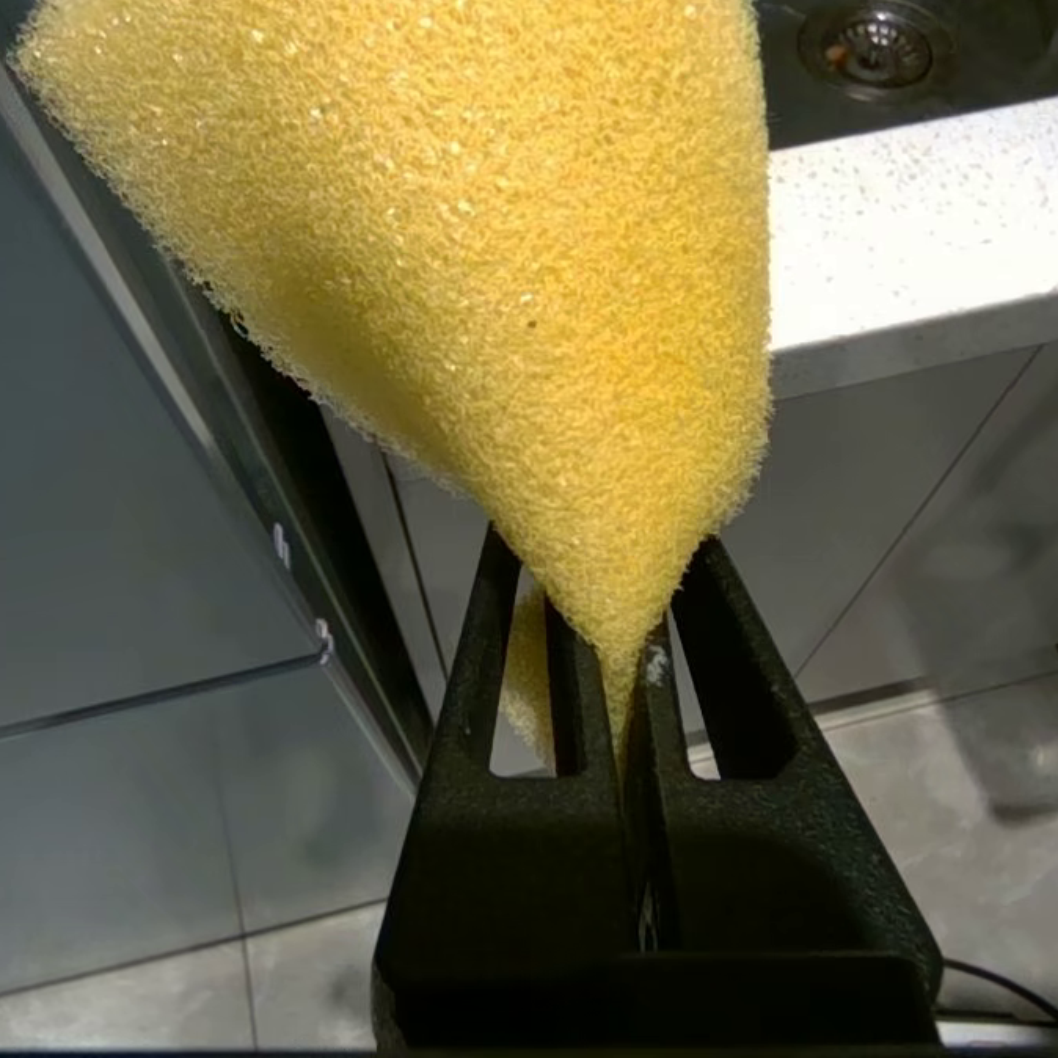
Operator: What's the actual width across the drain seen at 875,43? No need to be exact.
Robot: 11 centimeters
